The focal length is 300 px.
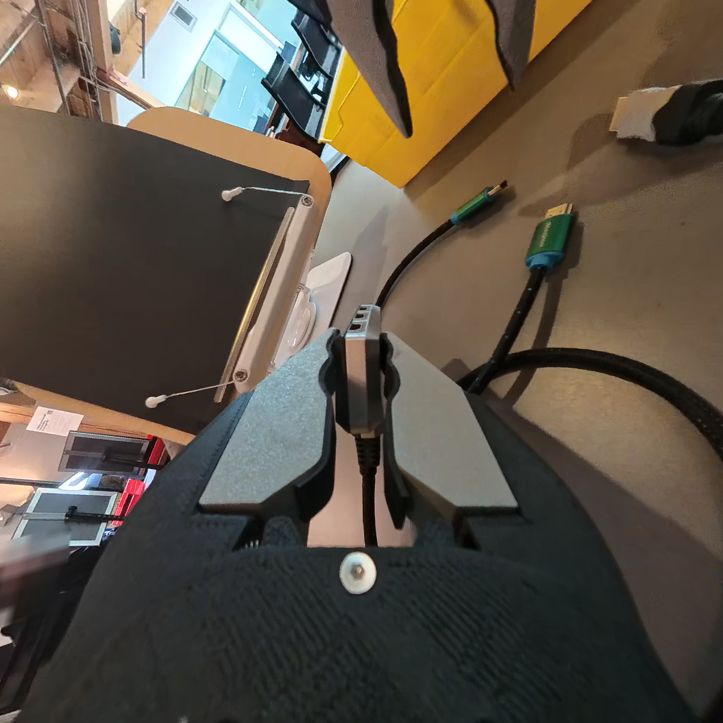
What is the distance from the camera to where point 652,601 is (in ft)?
0.33

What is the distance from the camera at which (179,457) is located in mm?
74

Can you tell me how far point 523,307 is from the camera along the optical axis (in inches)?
6.19

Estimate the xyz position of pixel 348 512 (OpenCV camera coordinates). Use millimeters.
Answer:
(-10, 118, 238)

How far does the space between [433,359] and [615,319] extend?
10.5 cm

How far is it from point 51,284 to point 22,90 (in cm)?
633.5

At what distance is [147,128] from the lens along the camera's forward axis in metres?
0.34

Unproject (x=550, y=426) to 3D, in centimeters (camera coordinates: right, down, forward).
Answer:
(8.9, 3.0, 14.2)

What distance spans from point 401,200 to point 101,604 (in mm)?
378

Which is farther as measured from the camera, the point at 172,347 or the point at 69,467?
the point at 69,467

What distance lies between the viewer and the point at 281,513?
0.07 meters

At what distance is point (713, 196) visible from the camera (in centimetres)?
12.2

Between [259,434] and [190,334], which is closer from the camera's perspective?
[259,434]

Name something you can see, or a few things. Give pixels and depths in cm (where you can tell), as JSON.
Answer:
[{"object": "brown table", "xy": [586, 450], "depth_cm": 12.8}, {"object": "grey switch", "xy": [360, 375], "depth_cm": 11.4}, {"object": "thick braided black cable", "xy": [631, 367]}, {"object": "green cable connector", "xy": [475, 205]}, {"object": "yellow box", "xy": [437, 113], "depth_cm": 27.3}, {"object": "larger", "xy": [549, 240], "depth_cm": 16.1}]

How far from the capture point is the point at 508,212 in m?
0.21

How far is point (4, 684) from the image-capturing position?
118.7 centimetres

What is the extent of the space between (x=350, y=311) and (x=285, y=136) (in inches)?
108.22

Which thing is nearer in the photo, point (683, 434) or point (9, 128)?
point (683, 434)
